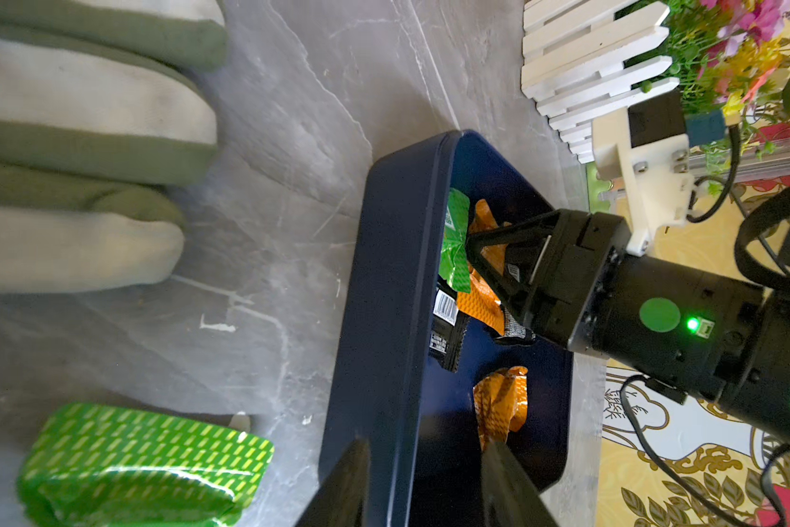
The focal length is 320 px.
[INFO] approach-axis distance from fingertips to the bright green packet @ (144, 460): 0.3 inches
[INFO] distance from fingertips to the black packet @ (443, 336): 4.7 inches
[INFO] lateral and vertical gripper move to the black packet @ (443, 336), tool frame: 0.6 inches to the right, 1.6 inches down
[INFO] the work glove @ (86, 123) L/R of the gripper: left
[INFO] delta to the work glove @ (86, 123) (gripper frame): 3.9 inches to the left, 3.3 inches up, 1.6 inches forward
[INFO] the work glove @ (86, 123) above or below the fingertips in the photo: above
